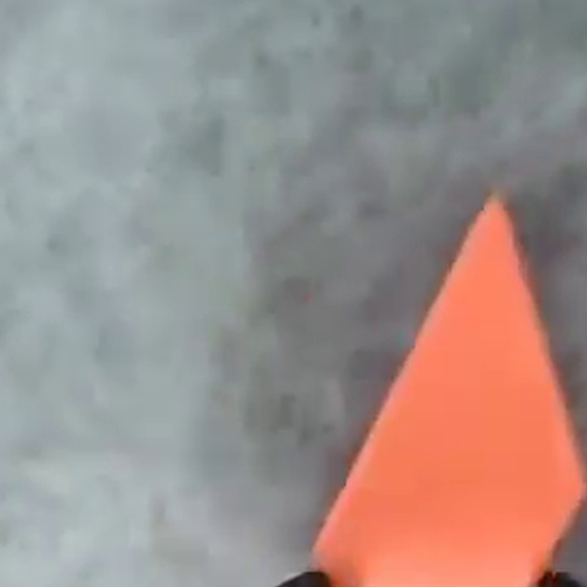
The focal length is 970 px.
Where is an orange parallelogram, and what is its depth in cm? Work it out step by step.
Pixel: (459, 499)
Endpoints: (362, 451), (554, 547)
Size in the image = sqrt((554 - 362)**2 + (547 - 451)**2) = 215 px
Actual size ~ 2.5 cm
Distance from the camera = focal length * actual size / size in the image = 970 * 2.5 / 215 = 11.3 cm
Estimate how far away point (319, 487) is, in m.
0.126
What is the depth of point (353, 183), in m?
0.114
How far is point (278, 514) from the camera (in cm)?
12.8
